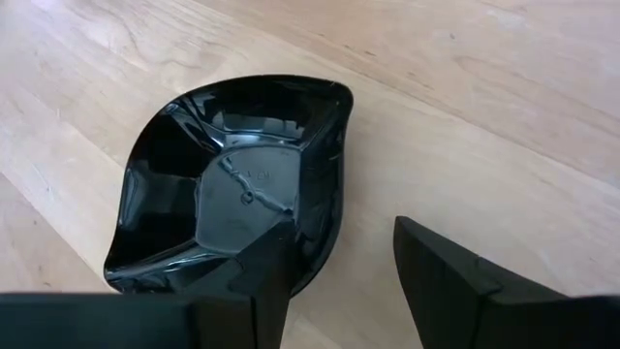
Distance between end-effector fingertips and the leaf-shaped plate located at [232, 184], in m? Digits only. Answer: 0.043
